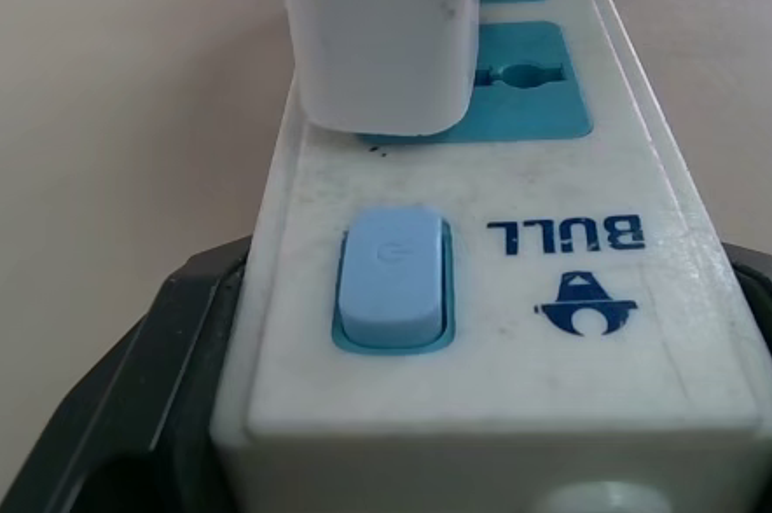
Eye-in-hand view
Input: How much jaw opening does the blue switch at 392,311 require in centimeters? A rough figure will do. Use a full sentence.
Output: The blue switch at 392,311 measures 1 cm across.
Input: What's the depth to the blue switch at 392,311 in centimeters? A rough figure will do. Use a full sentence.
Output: In camera coordinates, the blue switch at 392,311 has a depth of 7 cm.
